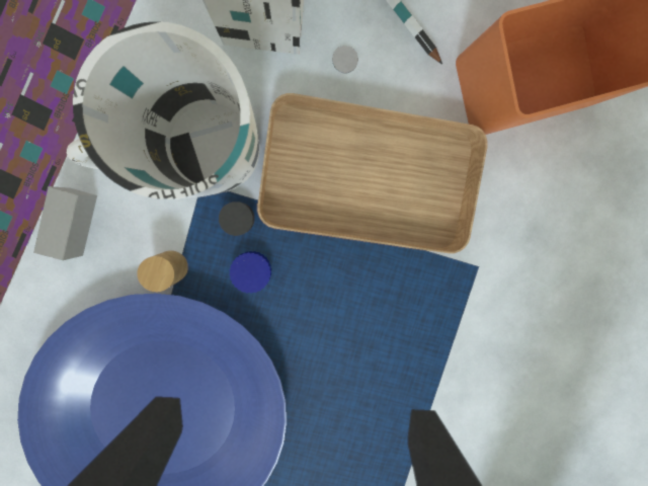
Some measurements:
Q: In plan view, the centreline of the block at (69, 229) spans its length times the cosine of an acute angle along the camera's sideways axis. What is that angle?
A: approx. 74 deg
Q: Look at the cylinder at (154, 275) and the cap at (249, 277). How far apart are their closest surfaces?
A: approx. 1.5 inches
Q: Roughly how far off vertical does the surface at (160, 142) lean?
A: approx. 4 deg
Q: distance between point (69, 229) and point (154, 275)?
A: approx. 2.9 inches
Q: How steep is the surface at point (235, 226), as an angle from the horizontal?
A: approx. 0 deg
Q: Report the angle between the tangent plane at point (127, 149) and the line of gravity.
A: approx. 3 deg
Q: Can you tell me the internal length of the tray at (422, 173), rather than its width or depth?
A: approx. 6.7 inches
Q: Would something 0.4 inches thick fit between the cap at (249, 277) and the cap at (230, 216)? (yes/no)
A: yes
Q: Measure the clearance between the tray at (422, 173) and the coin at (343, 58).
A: approx. 1.2 inches
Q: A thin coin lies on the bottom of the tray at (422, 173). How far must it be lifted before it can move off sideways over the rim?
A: approx. 1.0 inches
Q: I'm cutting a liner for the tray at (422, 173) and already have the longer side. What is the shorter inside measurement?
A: approx. 4.0 inches
